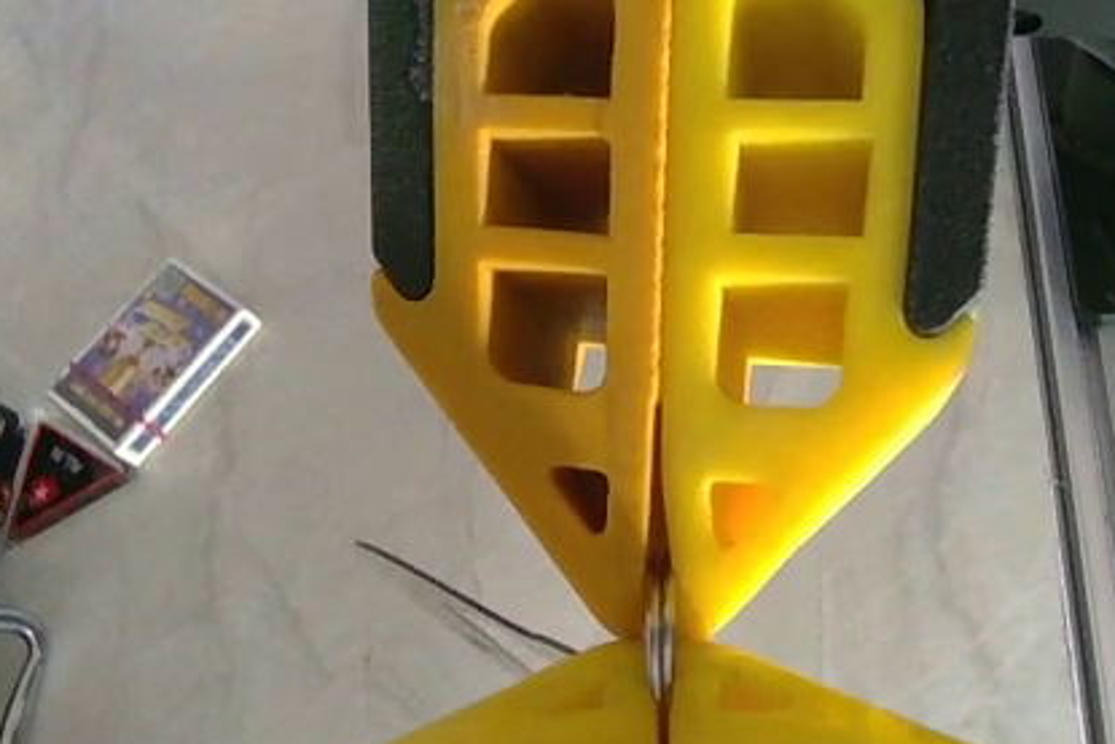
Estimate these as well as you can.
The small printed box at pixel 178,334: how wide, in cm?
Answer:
About 8.8 cm.
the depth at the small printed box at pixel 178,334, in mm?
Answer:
About 510 mm.
